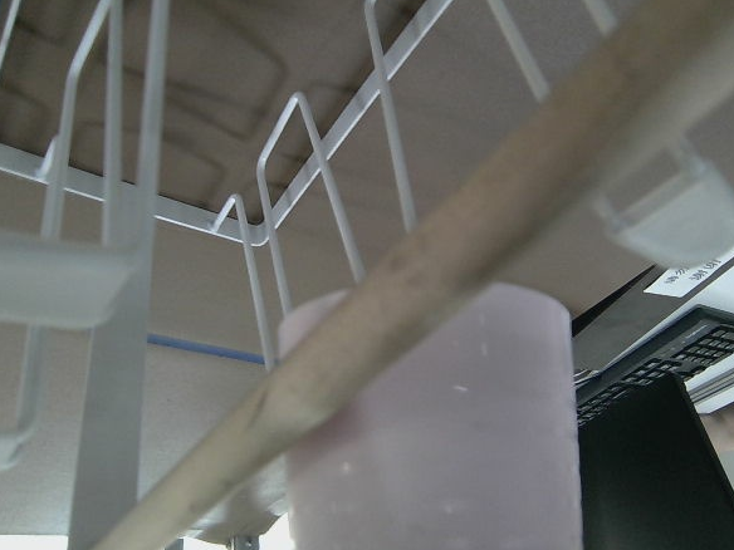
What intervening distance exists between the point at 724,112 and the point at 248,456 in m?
0.307

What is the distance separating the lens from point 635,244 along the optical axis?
10.8 cm

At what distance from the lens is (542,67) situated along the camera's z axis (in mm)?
260

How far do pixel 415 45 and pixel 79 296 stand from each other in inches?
6.93

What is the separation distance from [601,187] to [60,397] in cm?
43.4

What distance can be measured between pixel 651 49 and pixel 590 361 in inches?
22.87

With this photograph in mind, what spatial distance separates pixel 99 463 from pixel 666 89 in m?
0.196

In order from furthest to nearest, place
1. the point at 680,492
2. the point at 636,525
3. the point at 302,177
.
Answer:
the point at 636,525, the point at 680,492, the point at 302,177

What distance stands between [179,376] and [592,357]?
0.402m

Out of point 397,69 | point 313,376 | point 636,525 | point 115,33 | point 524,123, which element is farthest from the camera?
point 636,525

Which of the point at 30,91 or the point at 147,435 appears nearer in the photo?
the point at 30,91

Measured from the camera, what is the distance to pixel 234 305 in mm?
363

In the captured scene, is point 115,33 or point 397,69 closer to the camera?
point 115,33

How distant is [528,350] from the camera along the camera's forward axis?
0.120 metres

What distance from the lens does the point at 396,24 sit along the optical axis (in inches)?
9.08

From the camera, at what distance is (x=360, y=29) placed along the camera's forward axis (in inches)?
9.11

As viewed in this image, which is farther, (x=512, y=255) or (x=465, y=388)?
(x=465, y=388)

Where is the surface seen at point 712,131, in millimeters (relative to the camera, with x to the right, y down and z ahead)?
(187, -78, 309)

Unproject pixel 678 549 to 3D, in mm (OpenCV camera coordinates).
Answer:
(237, 209, 438)

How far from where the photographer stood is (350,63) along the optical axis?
0.795ft

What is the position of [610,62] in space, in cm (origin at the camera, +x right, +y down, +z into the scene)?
(2.7, -2.3, 6.3)

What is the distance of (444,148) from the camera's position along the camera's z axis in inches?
11.38

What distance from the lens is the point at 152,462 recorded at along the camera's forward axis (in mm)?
526
